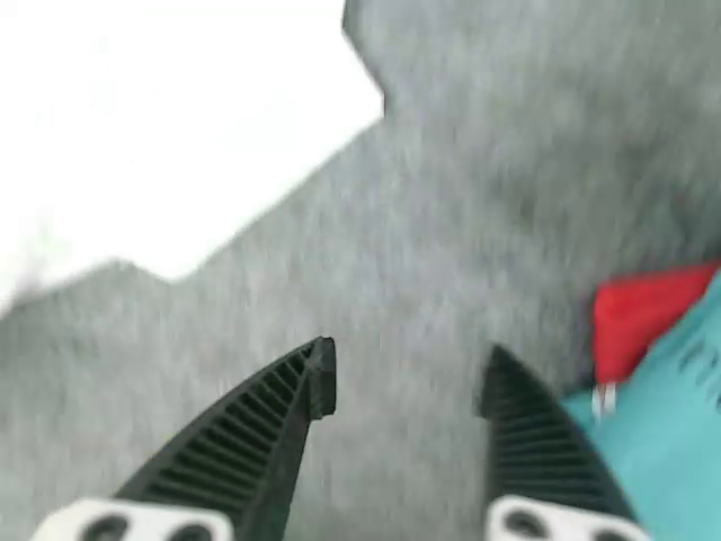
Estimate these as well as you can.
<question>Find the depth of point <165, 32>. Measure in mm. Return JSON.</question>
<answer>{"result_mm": 192}</answer>
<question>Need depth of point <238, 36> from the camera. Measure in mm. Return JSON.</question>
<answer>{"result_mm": 193}</answer>
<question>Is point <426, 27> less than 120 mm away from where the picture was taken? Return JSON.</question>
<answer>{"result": false}</answer>
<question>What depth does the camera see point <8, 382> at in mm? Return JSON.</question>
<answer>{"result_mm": 221}</answer>
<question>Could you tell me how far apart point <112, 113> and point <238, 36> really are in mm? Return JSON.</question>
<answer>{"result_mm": 58}</answer>
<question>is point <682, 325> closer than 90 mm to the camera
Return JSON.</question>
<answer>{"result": false}</answer>
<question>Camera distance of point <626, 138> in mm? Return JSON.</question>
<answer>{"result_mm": 208}</answer>
